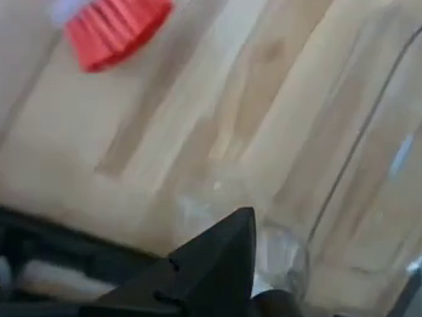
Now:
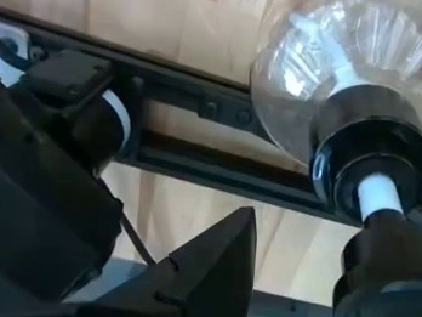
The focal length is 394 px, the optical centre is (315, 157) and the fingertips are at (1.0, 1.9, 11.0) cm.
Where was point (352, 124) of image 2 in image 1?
out of view
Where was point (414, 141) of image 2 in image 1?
out of view
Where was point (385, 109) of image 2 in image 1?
[287, 311]
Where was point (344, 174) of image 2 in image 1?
out of view
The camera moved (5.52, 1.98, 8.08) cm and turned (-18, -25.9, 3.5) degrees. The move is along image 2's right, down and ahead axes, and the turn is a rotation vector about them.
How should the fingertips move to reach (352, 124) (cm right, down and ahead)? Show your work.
Match in image 1: out of view, so can't triangulate
Estimated depth ≈ 11.1 cm
Right of the camera = (x - centre x) * depth / focal length = (352 - 315) * 11.1 / 394 = 1.0 cm
Down from the camera = (y - centre y) * depth / focal length = (124 - 157) * 11.1 / 394 = -0.9 cm
From the fingertips = (right, down, depth) - fingertips = (1.0, -0.9, 11.1) - (1.0, 1.9, 11.0) = (0.0, -2.8, 0.1) cm
Between the fingers? no
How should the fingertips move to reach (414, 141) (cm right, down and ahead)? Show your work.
Match in image 1: out of view, so can't triangulate
Estimated depth ≈ 11.3 cm
Right of the camera = (x - centre x) * depth / focal length = (414 - 315) * 11.3 / 394 = 2.8 cm
Down from the camera = (y - centre y) * depth / focal length = (141 - 157) * 11.3 / 394 = -0.5 cm
From the fingertips = (right, down, depth) - fingertips = (2.8, -0.5, 11.3) - (1.0, 1.9, 11.0) = (1.8, -2.4, 0.3) cm
Between the fingers? no
